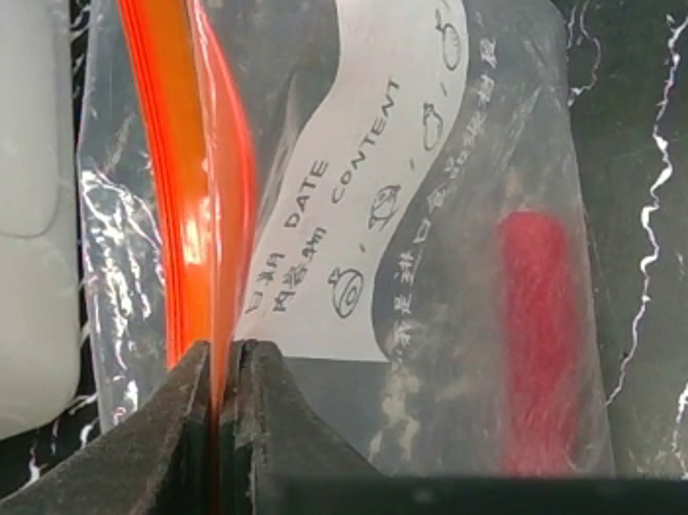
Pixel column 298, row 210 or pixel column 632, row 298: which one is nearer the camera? pixel column 298, row 210
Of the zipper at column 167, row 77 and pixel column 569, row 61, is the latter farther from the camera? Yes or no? yes
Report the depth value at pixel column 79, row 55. approx. 57 centimetres
